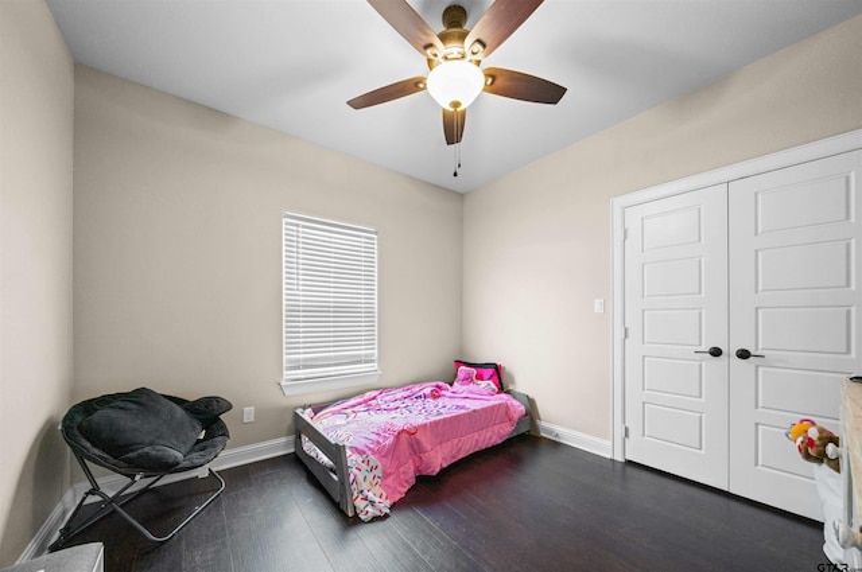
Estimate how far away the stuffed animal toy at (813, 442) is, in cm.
165.0
